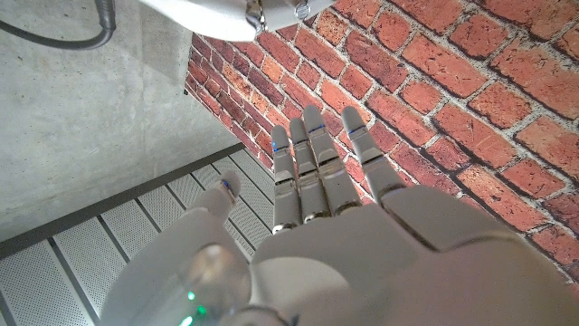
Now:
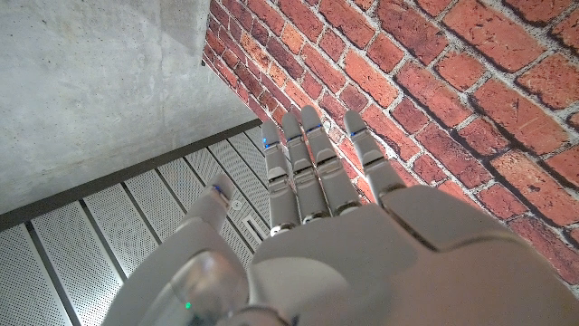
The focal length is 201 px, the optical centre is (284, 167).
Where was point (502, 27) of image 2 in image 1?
[451, 60]
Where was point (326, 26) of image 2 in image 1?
[302, 59]
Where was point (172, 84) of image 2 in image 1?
[154, 113]
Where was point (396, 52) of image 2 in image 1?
[365, 81]
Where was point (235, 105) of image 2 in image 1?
[219, 130]
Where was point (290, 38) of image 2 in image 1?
[270, 69]
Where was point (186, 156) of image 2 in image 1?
[169, 183]
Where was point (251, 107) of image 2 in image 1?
[234, 132]
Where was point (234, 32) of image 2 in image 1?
[216, 63]
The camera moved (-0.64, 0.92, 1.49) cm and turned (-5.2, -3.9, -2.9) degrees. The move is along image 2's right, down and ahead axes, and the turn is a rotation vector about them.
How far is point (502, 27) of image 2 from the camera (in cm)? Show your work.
Match in image 1: (451, 60)
Lens distortion: small, but non-square pixels can throw off triangulation
Estimated depth ≈ 39.4 cm
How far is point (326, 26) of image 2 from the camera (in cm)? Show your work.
Match in image 1: (302, 59)
Lens distortion: small, but non-square pixels can throw off triangulation
Estimated depth ≈ 60.1 cm
